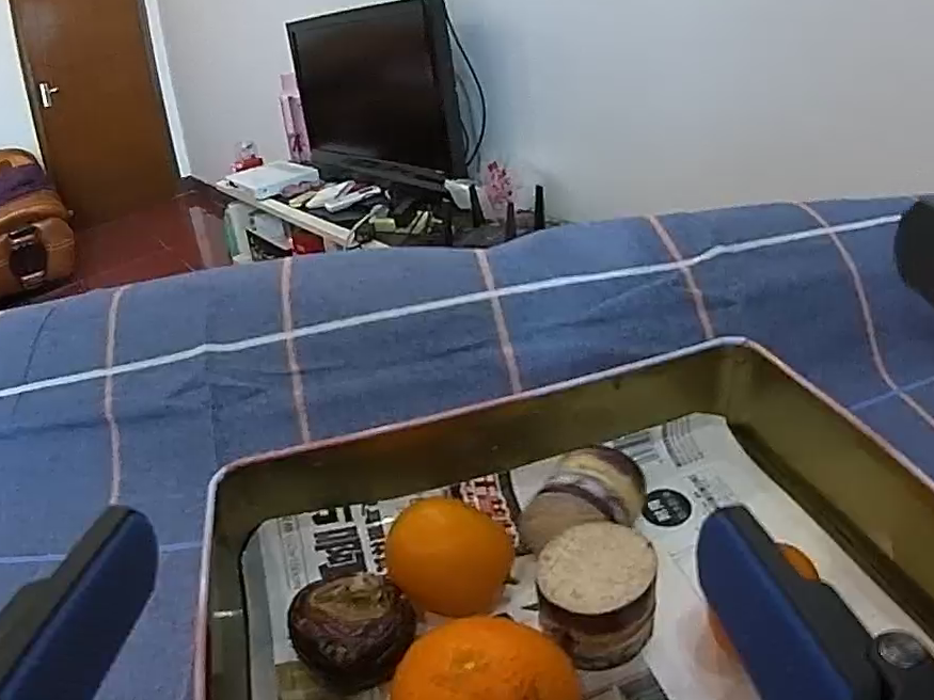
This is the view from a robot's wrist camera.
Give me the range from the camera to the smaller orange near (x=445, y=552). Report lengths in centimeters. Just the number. 18.2
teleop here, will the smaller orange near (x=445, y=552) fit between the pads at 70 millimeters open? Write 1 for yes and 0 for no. 1
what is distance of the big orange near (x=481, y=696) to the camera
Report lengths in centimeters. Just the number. 12.9
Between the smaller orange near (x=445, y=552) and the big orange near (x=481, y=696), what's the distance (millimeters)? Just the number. 56
